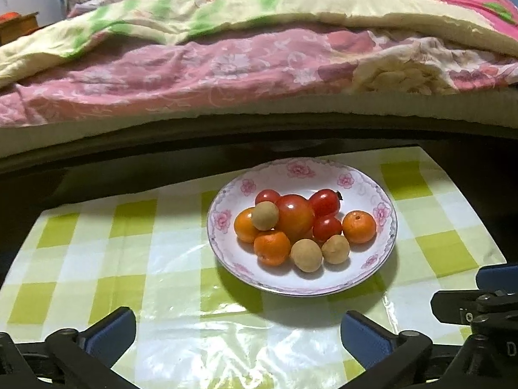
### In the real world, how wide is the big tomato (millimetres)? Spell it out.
Thirty-four millimetres

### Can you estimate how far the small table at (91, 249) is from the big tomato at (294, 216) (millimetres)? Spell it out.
Two hundred twenty-nine millimetres

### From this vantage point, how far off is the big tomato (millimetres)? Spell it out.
Two hundred eighty-eight millimetres

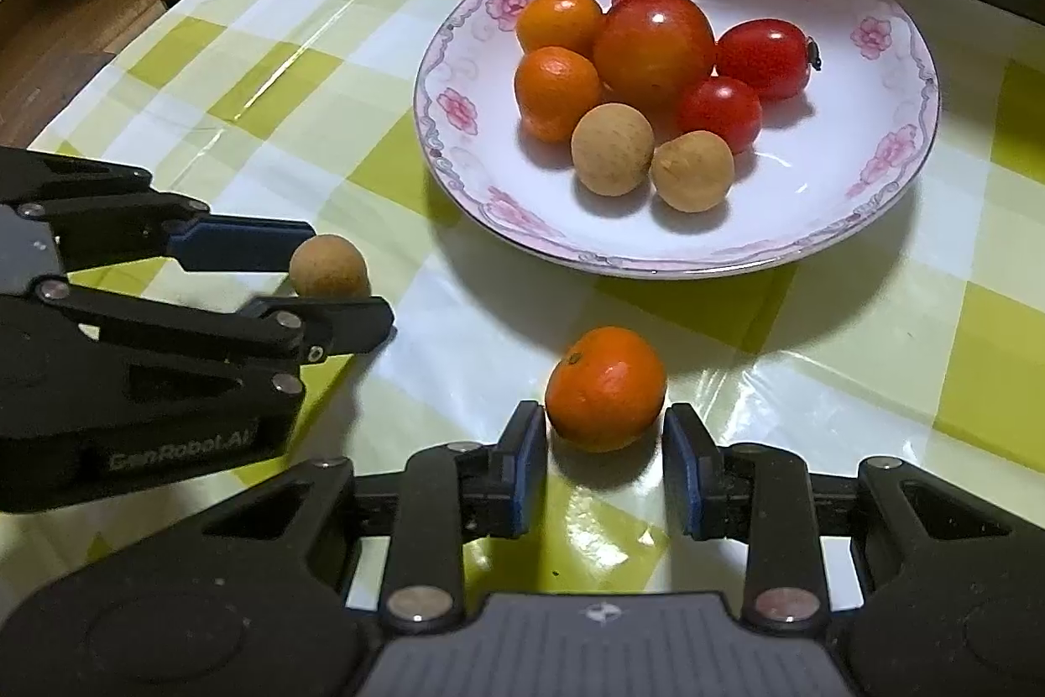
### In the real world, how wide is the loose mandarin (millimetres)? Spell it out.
Twenty-five millimetres

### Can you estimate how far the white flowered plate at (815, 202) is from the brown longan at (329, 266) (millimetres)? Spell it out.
One hundred fifty-three millimetres

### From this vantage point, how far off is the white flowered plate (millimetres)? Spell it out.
One hundred eighty-six millimetres

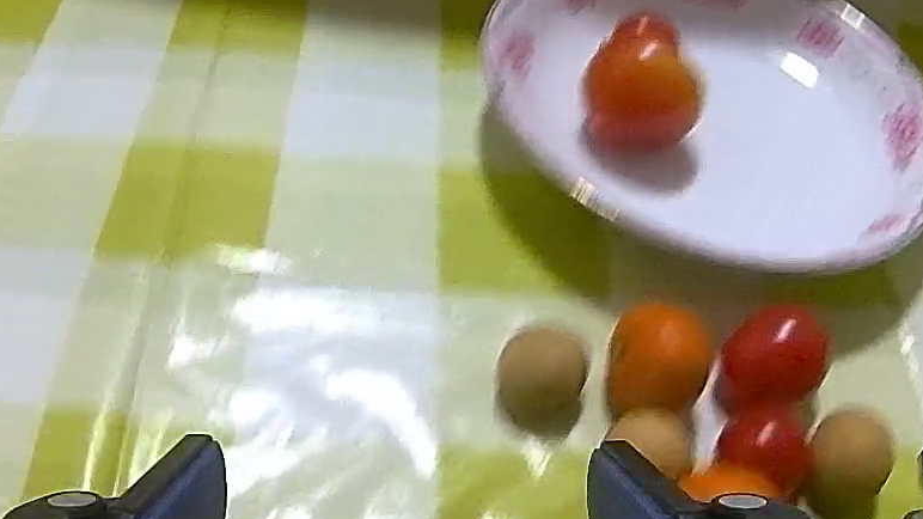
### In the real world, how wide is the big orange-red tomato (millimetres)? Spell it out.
Forty-two millimetres

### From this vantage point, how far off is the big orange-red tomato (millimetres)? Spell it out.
Three hundred three millimetres

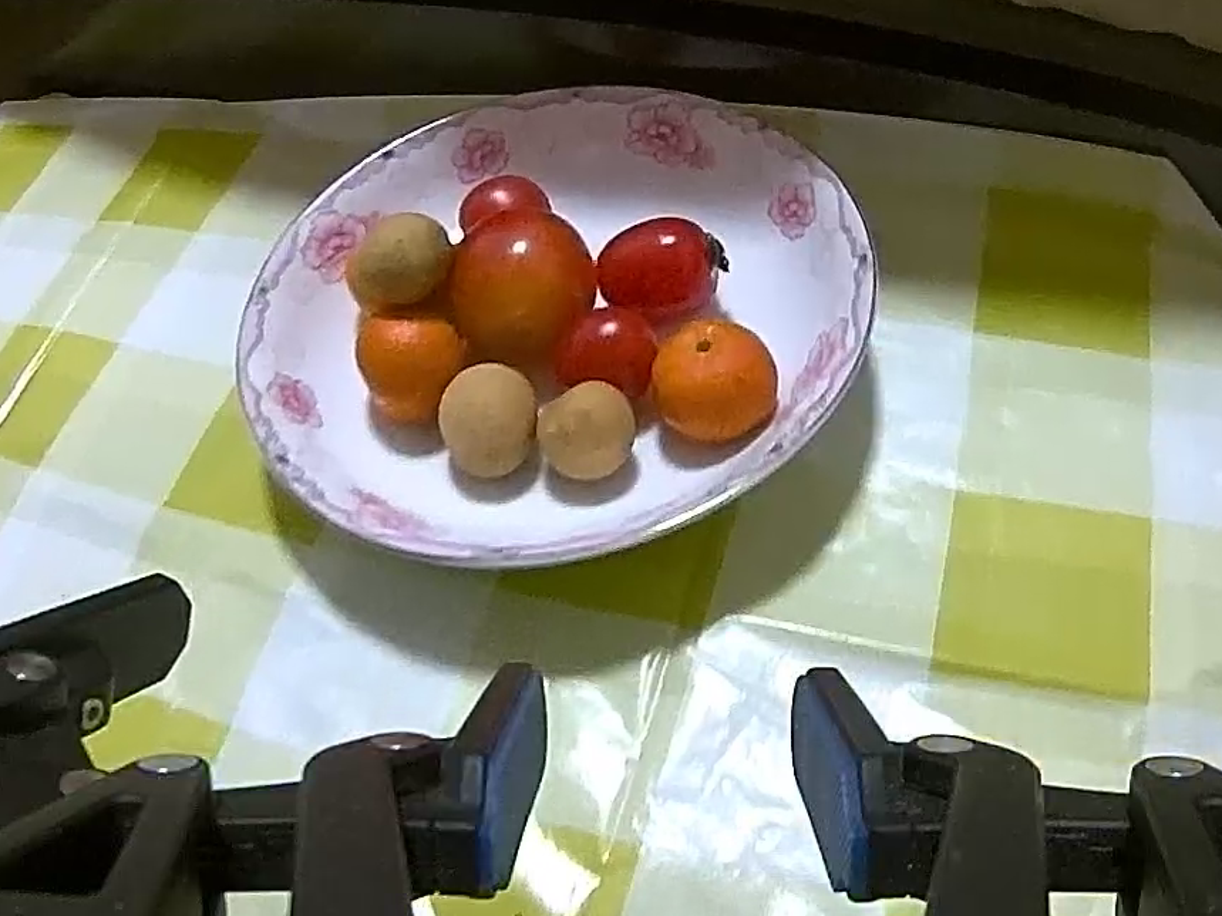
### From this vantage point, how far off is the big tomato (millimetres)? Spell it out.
Two hundred eighty-three millimetres

